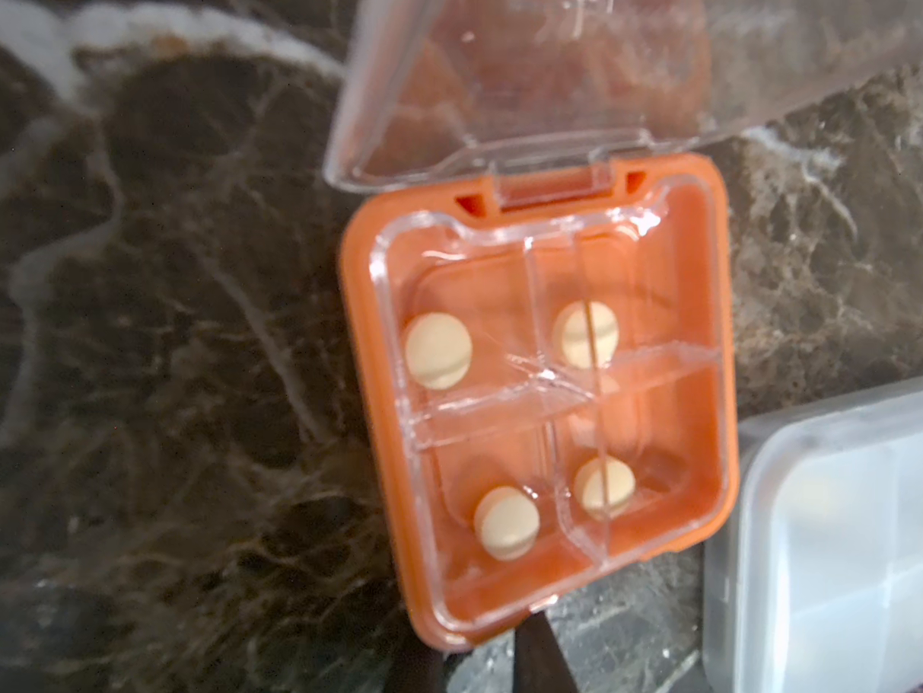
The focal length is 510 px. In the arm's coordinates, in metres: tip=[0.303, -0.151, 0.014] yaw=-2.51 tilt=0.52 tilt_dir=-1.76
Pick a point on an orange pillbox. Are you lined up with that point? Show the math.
Orange pillbox: at (534, 400)
Spot straight below the gripper: (463, 620)
Offset right in the picture ≈ 0.008 m
Offset up in the picture ≈ 0.042 m
Picture right, in the arm's axes = (cos(yaw), sin(yaw)) = (cos(-2.51), sin(-2.51)) = (-0.807, -0.590)
Picture up, in the arm's axes = (-sin(yaw), cos(yaw)) = (0.590, -0.807)
Move = offset right × picture right + offset up × picture up = 0.008 × (-0.807, -0.590) + 0.042 × (0.590, -0.807) = (0.018, -0.039) m
Goal = tip + move = (0.303, -0.151) + (0.018, -0.039) = (0.321, -0.190) m
Length of the move = √(0.018² + (-0.039)²) = 0.043 m
Lined up (within 0.02 m)? 0.043 ≥ 0.02, so no
